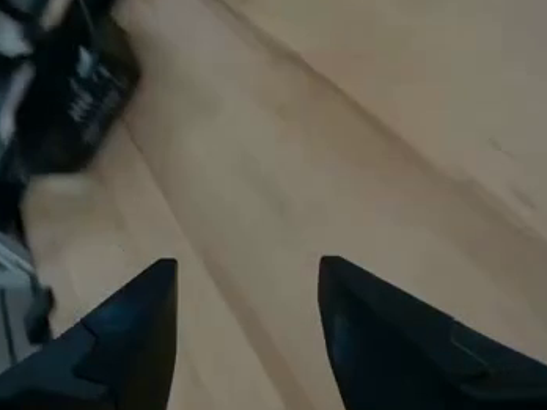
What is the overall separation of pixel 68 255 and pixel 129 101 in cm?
15.8

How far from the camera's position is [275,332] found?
0.279m

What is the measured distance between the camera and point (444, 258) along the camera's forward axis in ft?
0.741

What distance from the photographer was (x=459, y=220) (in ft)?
0.735

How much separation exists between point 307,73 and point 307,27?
1.17 inches

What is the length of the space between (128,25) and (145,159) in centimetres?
15.3

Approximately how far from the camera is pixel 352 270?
10.0 centimetres

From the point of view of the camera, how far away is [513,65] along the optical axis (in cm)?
22.0

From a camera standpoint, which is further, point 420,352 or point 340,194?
point 340,194

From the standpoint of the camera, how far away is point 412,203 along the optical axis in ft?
0.787

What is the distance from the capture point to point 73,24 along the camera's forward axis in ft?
1.537

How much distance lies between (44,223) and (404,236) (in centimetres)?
40.9

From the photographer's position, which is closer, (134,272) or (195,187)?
(195,187)

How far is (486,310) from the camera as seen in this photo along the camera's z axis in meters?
0.211

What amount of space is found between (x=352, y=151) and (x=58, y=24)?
0.357m

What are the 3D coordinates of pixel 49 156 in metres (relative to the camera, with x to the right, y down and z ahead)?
(-0.204, -0.044, 0.441)

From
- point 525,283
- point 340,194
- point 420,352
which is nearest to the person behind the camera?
point 420,352

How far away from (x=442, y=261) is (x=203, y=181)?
0.172 metres

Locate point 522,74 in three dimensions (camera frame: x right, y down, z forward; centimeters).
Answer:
(9.9, -5.3, 21.8)

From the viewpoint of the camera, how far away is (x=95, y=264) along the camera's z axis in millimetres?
426

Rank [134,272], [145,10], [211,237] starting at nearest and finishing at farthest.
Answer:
[211,237], [134,272], [145,10]

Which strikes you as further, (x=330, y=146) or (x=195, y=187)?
(x=195, y=187)

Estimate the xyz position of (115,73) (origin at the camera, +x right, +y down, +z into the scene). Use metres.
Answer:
(-0.131, -0.110, 0.406)
